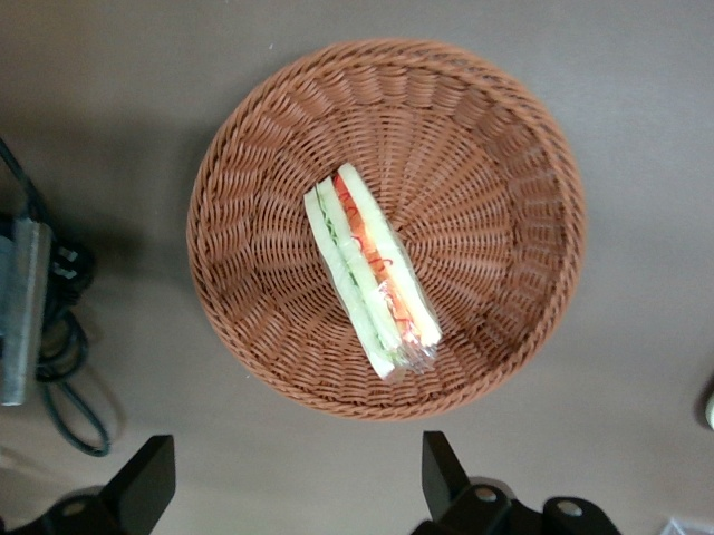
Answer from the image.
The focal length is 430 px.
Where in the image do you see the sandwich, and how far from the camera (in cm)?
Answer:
[370, 271], 27.9cm
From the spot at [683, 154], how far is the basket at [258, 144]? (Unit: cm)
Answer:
Around 33.8cm, point to point.
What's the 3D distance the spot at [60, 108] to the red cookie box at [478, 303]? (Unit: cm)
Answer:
I don't see the red cookie box anywhere in the frame.
